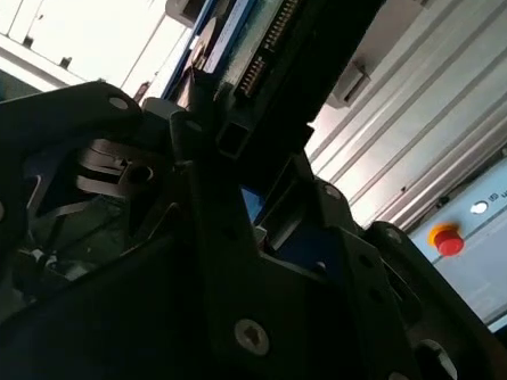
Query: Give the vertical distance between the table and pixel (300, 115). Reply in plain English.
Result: Its height is 32.0 cm.
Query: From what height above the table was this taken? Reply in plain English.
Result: It's 42.7 cm up.
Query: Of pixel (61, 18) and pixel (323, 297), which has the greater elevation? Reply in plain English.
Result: Pixel (323, 297) is higher.
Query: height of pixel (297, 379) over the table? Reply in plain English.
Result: Its height is 38.9 cm.
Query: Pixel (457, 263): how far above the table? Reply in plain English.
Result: It's 3.5 cm up.
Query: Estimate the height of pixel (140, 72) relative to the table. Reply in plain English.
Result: Its height is 0.0 cm.
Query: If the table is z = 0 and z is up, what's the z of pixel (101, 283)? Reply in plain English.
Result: Its height is 37.9 cm.
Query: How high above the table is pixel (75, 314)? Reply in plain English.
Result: It's 38.6 cm up.
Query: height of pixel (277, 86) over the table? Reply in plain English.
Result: Its height is 31.9 cm.
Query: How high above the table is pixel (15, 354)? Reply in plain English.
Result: Its height is 39.4 cm.
